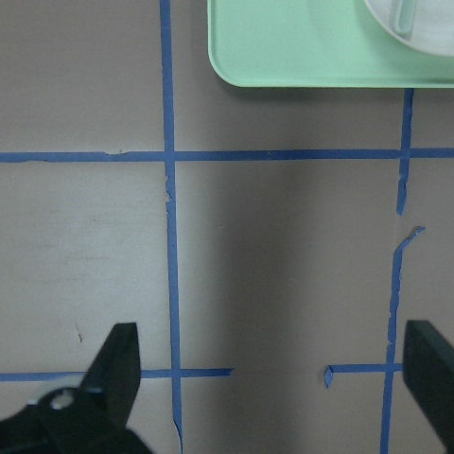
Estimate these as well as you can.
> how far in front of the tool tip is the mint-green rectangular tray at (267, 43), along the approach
30.1 centimetres more.
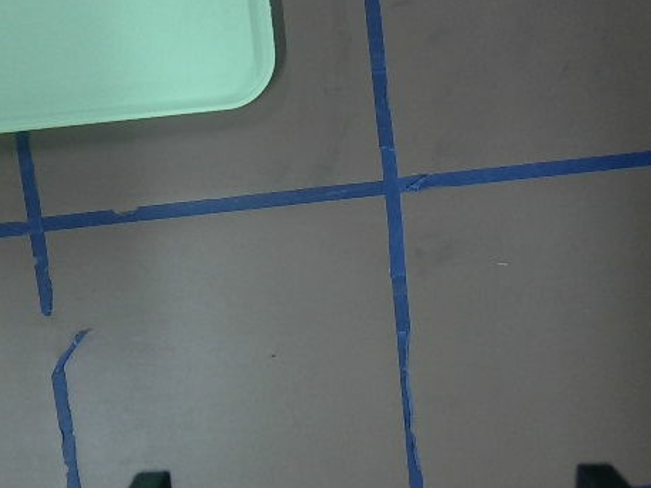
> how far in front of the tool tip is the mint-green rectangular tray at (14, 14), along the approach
28.7 centimetres more.
